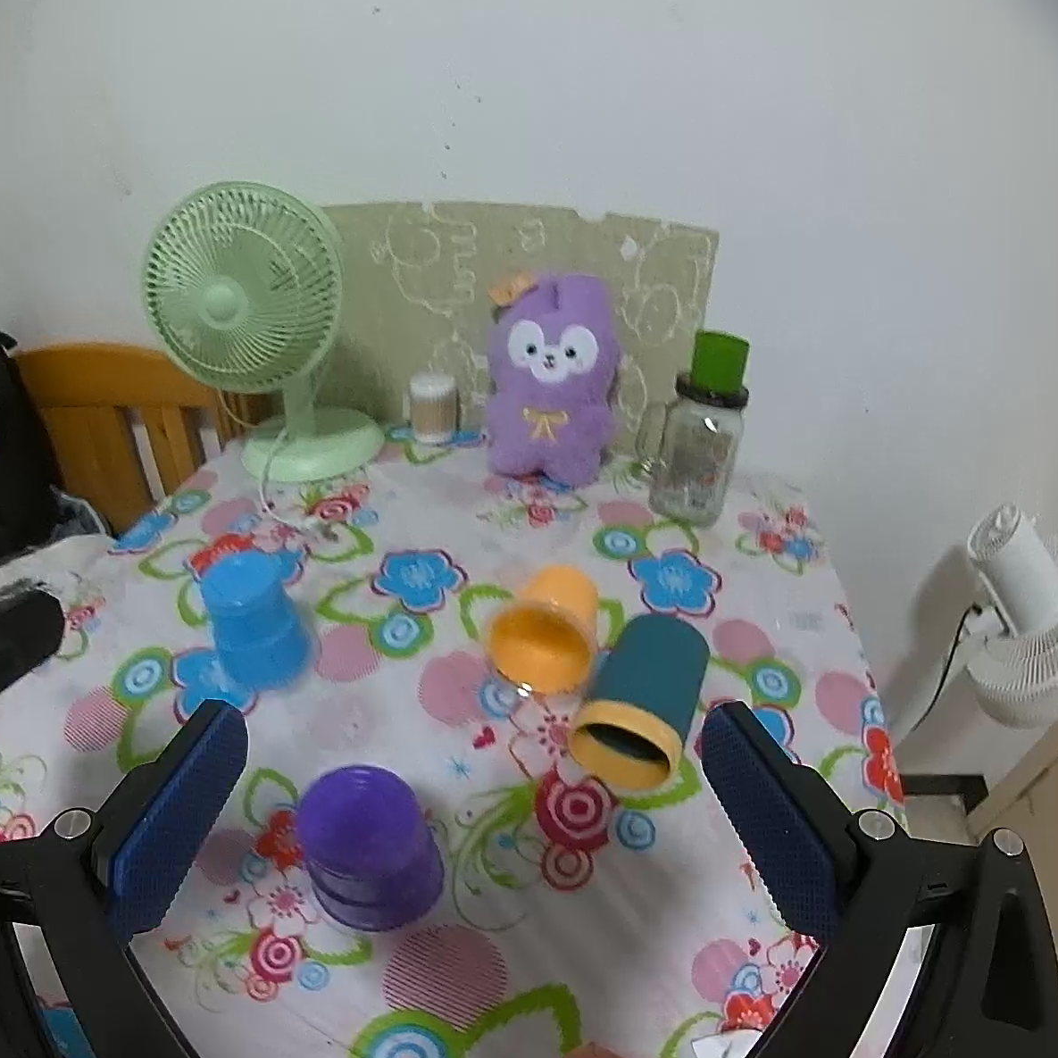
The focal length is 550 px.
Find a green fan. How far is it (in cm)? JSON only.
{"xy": [241, 266], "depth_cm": 40.3}
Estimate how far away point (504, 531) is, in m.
0.506
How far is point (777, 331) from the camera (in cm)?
51.7
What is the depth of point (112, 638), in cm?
37.8
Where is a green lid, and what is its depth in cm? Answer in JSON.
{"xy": [717, 363], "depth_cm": 43.3}
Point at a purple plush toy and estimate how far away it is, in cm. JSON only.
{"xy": [553, 355], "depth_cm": 52.4}
